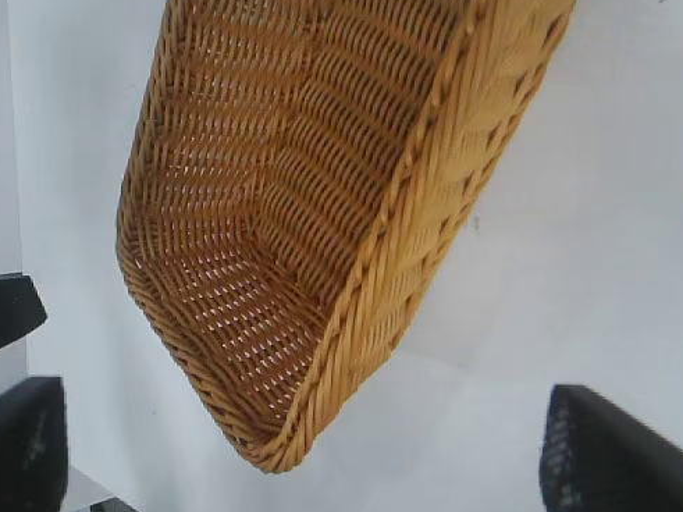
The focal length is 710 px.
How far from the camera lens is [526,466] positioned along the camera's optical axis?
320mm

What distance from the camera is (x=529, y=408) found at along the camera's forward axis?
31.7 centimetres

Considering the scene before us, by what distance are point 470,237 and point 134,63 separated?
1.104ft

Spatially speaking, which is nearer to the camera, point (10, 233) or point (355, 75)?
point (355, 75)

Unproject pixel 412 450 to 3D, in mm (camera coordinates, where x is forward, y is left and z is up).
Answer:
(367, -36, -99)

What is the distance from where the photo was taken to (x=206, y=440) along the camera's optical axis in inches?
20.14

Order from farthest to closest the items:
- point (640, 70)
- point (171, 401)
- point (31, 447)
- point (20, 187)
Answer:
1. point (20, 187)
2. point (171, 401)
3. point (640, 70)
4. point (31, 447)

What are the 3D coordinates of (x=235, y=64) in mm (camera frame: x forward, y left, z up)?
(371, 56, 101)

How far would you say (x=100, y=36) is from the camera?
22.83 inches

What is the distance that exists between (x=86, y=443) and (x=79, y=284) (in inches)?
5.85

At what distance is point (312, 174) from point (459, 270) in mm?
105

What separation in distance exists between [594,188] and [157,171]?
0.706ft

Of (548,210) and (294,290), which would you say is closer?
(548,210)

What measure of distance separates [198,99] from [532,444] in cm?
23.5

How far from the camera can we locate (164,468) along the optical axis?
21.98 inches

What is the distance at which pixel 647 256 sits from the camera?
0.28 metres

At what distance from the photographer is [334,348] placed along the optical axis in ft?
0.88

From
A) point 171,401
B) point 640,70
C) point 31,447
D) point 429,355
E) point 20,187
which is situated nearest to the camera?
point 31,447

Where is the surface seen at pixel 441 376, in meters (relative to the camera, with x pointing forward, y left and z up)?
(0.348, -0.048, -0.058)

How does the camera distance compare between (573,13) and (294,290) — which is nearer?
(573,13)

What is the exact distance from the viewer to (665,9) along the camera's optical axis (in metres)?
0.27

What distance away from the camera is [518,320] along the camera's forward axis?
0.32 metres

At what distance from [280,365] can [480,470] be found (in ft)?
0.35
